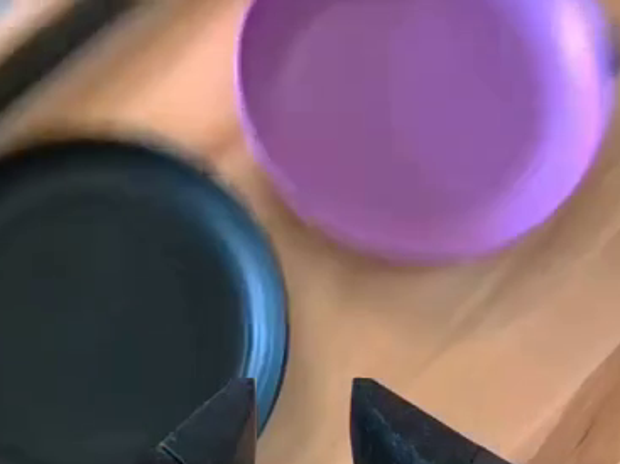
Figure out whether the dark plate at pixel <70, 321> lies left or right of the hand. left
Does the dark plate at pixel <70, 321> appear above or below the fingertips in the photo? above
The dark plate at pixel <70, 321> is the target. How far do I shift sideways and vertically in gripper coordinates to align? left: 109 millimetres, down: 47 millimetres
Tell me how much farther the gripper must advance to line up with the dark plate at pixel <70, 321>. 166 millimetres
